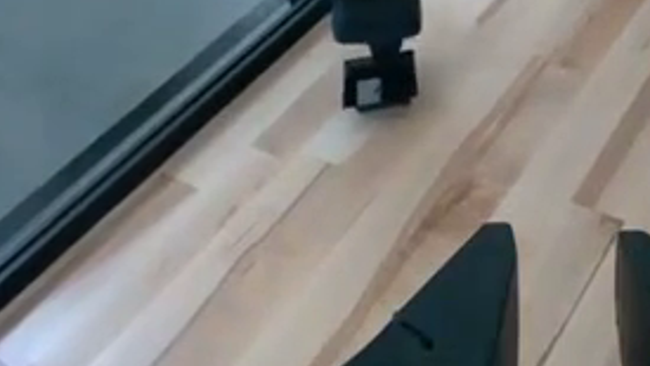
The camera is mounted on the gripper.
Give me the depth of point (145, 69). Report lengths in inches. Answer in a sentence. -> The estimated depth of point (145, 69) from the camera is 91.1 in.
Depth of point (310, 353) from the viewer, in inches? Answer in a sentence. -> Relative to the camera, point (310, 353) sits at a depth of 20.2 in.
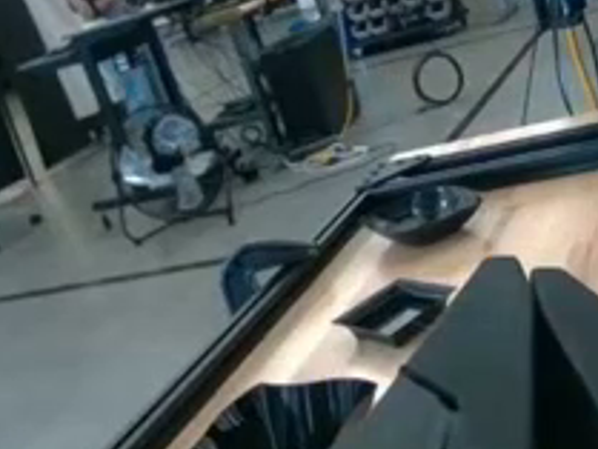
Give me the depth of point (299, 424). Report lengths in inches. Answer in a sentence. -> The estimated depth of point (299, 424) from the camera is 18.9 in.
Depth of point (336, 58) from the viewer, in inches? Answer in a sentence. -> Relative to the camera, point (336, 58) sits at a depth of 175.3 in.
